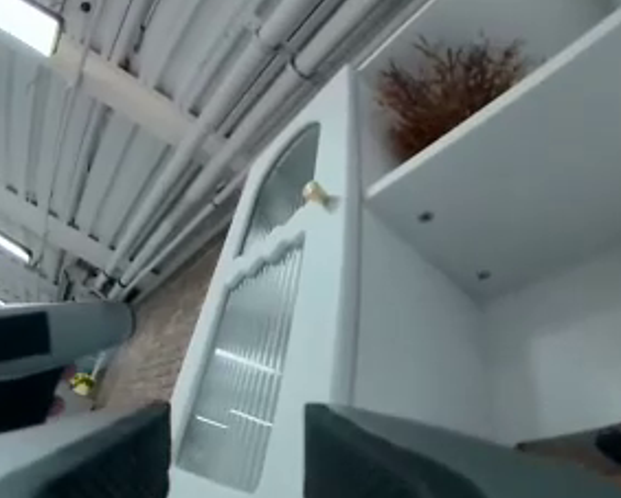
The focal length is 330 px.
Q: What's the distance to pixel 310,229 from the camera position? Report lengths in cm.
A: 34.2 centimeters
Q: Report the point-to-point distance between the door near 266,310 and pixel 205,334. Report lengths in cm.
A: 13.5 centimeters
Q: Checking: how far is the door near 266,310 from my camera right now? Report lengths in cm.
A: 34.6 centimeters
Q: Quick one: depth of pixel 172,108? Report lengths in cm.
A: 160.9 centimeters
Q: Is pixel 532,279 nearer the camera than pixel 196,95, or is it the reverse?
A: Pixel 532,279
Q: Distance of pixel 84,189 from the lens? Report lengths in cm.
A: 227.8 centimeters
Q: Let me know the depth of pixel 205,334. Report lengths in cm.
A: 42.7 centimeters
